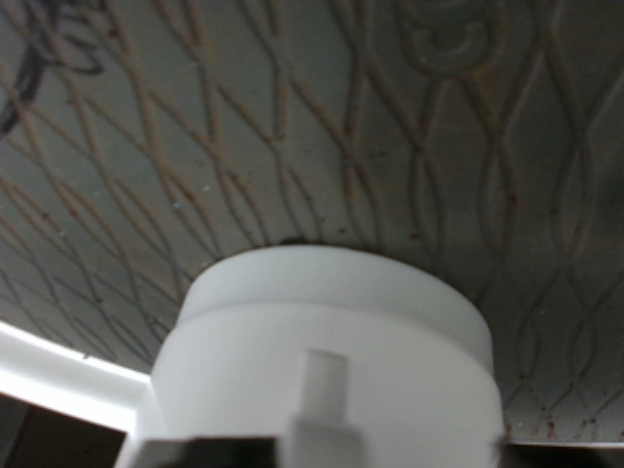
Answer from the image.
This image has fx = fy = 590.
Question: Taking the spot at pixel (240, 139) as the reference, how far behind it is the spot at pixel (71, 318) in depth? (in metres)
Answer: 0.05 m.

Question: Taking the spot at pixel (316, 55) as the reference, how far behind it is the spot at pixel (348, 209) in depth? (in metres)
Answer: 0.02 m.

Question: Taking the spot at pixel (311, 127) as the reference, how far behind it is the spot at pixel (539, 295) in depth? (in metres)
Answer: 0.02 m.

